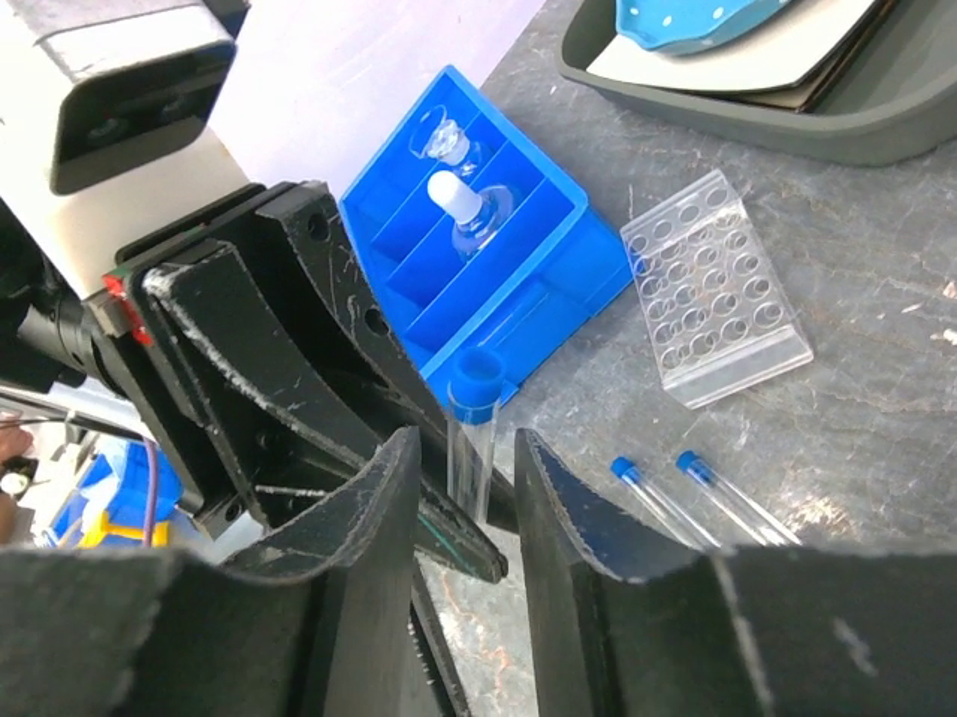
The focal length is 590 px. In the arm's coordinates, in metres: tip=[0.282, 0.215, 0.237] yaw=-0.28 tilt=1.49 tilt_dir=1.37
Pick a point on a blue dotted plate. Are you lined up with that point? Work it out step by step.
Blue dotted plate: pixel (663, 26)
Where the gripper would land if lowered straight down: (774, 588)
Offset right in the image ≈ 0.051 m (measured parallel to the ground, though from here the point appears left of the landing spot)
Offset up in the image ≈ 0.395 m
Image right, in the arm's axes = (cos(yaw), sin(yaw)) = (cos(-0.28), sin(-0.28)) = (0.961, -0.276)
Image up, in the arm's axes = (-sin(yaw), cos(yaw)) = (0.276, 0.961)
Move = offset right · image right + offset up · image up = 0.051 · (0.961, -0.276) + 0.395 · (0.276, 0.961) = (0.158, 0.366) m
Goal = tip + move = (0.282, 0.215) + (0.158, 0.366) = (0.440, 0.581) m
Length of the move = √(0.158² + 0.366²) = 0.399 m
Lined up (within 0.02 m)? 0.399 ≥ 0.02, so no
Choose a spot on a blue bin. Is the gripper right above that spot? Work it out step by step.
Blue bin: pixel (554, 268)
Where the gripper would land if lowered straight down: (774, 588)
Offset right in the image ≈ -0.064 m
Offset up in the image ≈ 0.206 m
Image right, in the arm's axes = (cos(yaw), sin(yaw)) = (cos(-0.28), sin(-0.28)) = (0.961, -0.276)
Image up, in the arm's axes = (-sin(yaw), cos(yaw)) = (0.276, 0.961)
Move = offset right · image right + offset up · image up = -0.064 · (0.961, -0.276) + 0.206 · (0.276, 0.961) = (-0.005, 0.216) m
Goal = tip + move = (0.282, 0.215) + (-0.005, 0.216) = (0.277, 0.431) m
Length of the move = √((-0.005)² + 0.216²) = 0.216 m
Lined up (within 0.02 m)? 0.216 ≥ 0.02, so no
